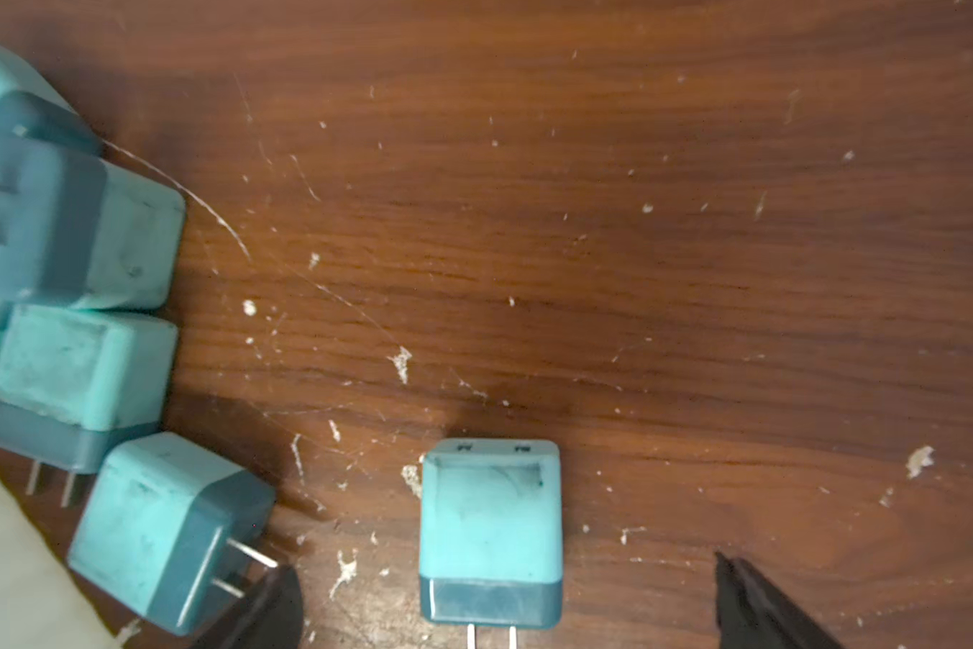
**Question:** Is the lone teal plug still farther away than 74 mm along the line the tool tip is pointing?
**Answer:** No.

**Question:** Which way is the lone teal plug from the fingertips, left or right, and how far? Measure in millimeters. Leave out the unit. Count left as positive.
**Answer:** -2

